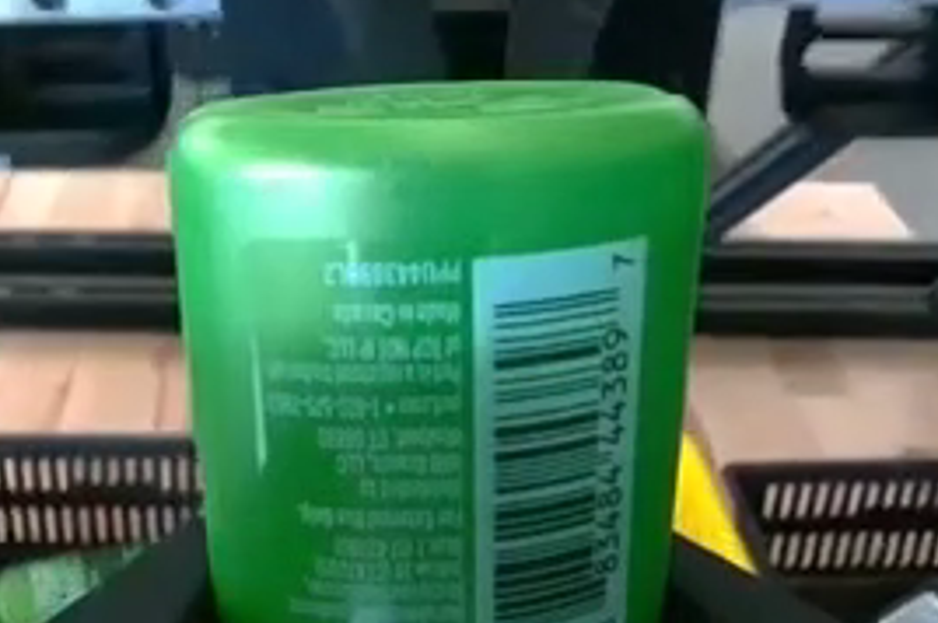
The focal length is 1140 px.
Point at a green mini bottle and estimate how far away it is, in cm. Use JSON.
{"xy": [439, 232], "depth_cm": 7.2}
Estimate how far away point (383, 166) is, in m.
0.071
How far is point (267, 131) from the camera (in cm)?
7.4
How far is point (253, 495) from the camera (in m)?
0.081
